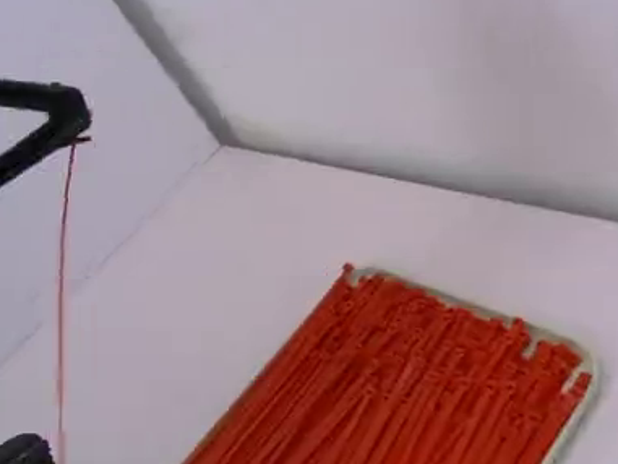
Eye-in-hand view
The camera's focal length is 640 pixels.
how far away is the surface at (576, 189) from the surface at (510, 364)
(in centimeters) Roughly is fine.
approximately 19 centimeters
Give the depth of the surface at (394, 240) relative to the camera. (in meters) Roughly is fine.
approximately 0.62 meters
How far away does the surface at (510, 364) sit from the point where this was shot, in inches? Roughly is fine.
approximately 17 inches
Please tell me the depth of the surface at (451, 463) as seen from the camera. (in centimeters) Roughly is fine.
approximately 41 centimeters
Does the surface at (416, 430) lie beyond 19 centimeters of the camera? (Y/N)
Y
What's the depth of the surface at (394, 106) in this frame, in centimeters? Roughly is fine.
approximately 64 centimeters
